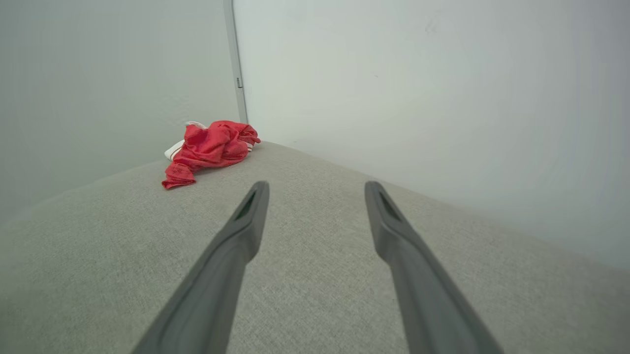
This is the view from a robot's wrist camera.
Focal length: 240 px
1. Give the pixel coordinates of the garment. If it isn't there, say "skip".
[208, 149]
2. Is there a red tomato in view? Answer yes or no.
no
